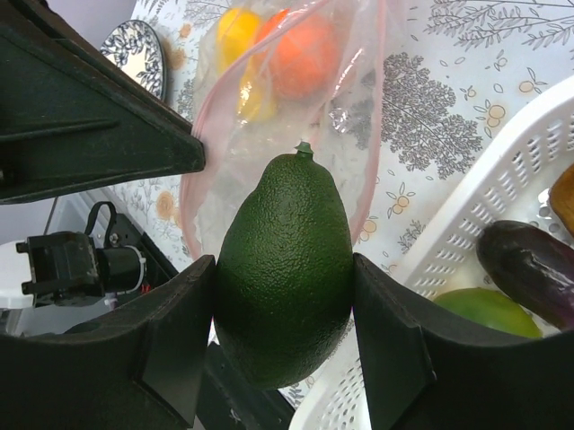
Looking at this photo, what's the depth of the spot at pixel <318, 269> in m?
0.12 m from the camera.

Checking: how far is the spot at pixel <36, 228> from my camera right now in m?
Its depth is about 0.70 m.

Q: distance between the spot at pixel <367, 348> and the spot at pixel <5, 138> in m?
About 0.14 m, straight-line.

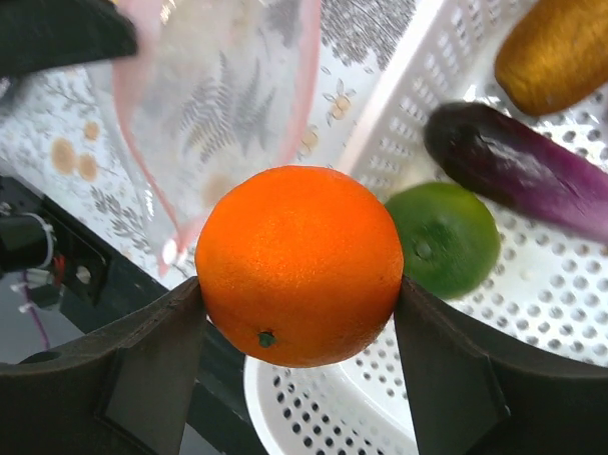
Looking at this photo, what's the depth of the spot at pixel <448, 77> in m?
0.23 m from the camera.

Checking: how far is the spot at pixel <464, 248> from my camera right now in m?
Its depth is about 0.22 m.

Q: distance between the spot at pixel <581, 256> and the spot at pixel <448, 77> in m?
About 0.14 m, straight-line.

